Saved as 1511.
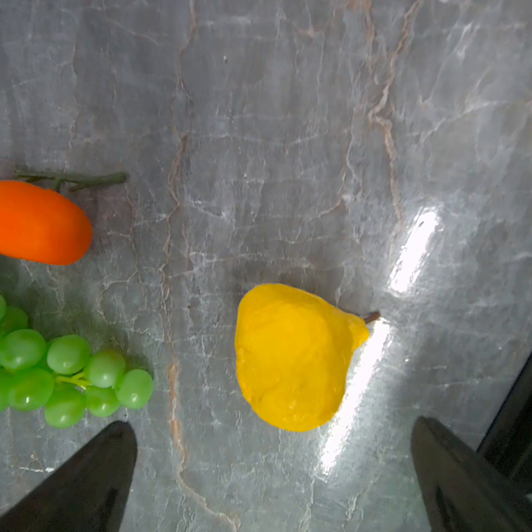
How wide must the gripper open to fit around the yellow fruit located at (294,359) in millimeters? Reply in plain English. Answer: Close to 46 mm.
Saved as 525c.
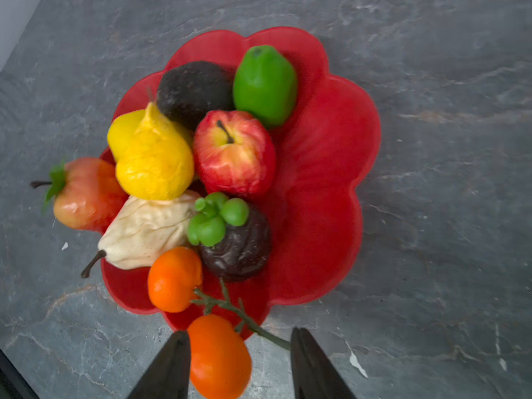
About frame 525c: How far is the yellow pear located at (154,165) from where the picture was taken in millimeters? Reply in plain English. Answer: It's about 161 mm away.
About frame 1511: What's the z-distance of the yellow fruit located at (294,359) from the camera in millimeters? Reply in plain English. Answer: The camera is 107 mm from the yellow fruit located at (294,359).
